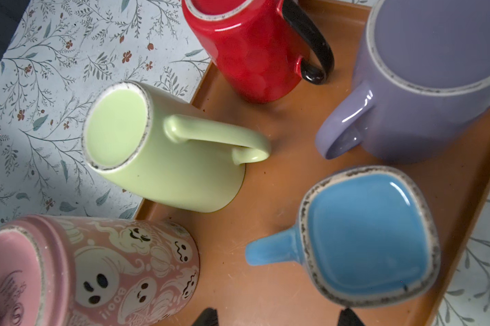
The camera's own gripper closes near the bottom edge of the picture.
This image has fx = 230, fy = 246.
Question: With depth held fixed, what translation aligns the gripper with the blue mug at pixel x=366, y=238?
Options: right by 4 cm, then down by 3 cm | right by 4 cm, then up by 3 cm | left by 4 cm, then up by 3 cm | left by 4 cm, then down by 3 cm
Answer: right by 4 cm, then up by 3 cm

